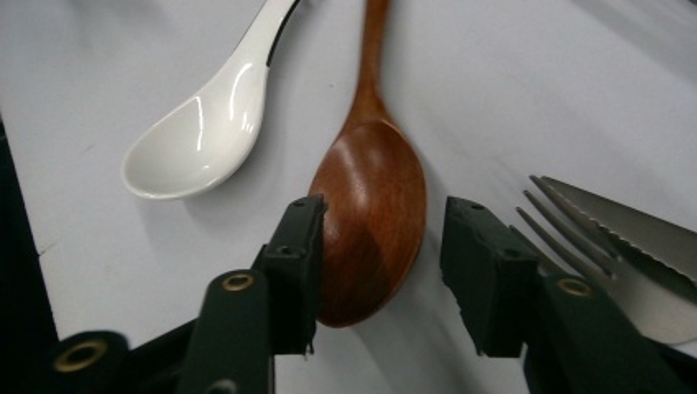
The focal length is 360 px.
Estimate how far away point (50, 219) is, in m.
0.14
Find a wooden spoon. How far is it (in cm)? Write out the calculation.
Pixel: (369, 181)
Endpoints: (321, 165), (418, 159)
Size in pixels = sqrt((418 - 321)^2 + (165 - 159)^2) = 97 px
True size ≈ 2.9 cm
Distance from the camera = focal length * true size / size in pixels = 360 * 2.9 / 97 = 10.8 cm
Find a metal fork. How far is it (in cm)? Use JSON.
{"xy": [661, 314], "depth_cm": 9.8}
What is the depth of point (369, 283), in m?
0.09
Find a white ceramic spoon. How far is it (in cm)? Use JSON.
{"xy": [193, 150], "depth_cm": 13.2}
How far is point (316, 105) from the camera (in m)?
0.14
